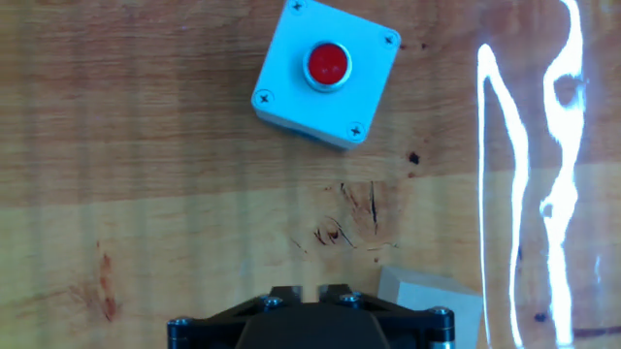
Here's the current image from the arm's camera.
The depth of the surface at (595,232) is 0.362 metres.
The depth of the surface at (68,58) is 0.342 metres.
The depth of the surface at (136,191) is 0.345 metres.
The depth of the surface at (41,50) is 0.341 metres.
